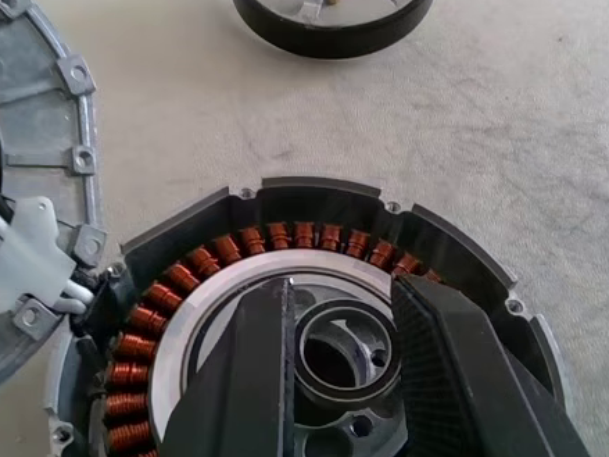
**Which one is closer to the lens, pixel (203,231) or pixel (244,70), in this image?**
Pixel (203,231)

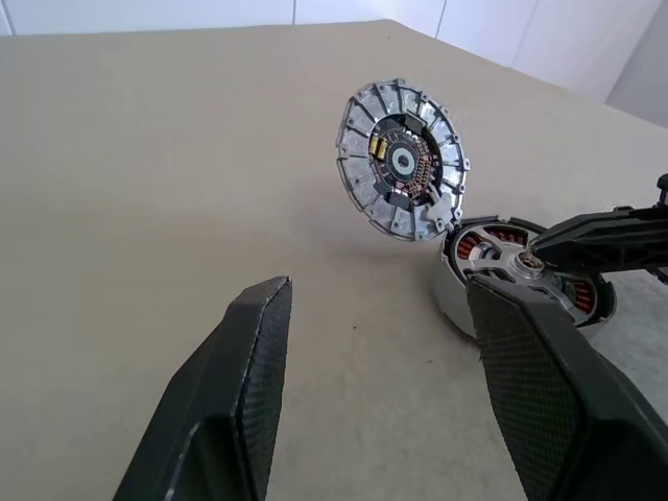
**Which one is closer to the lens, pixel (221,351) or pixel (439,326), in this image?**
Pixel (221,351)

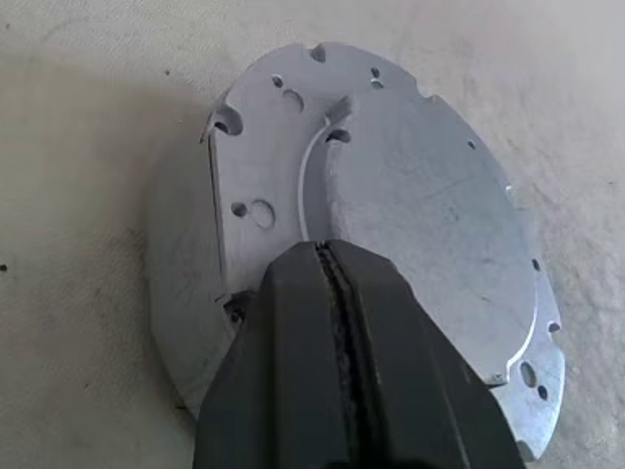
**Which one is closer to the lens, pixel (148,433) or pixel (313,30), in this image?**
Pixel (148,433)

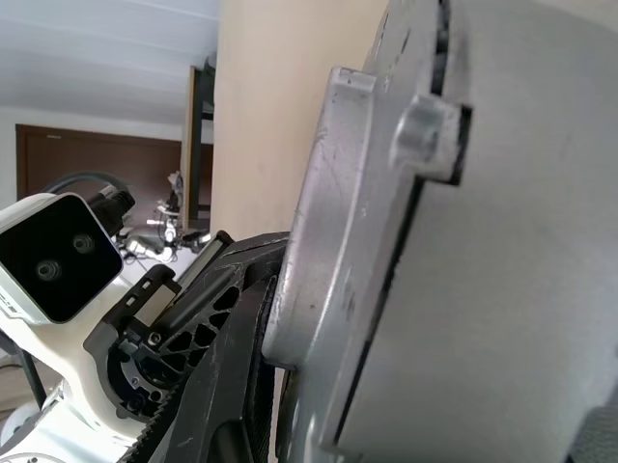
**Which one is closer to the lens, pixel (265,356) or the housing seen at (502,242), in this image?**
The housing seen at (502,242)

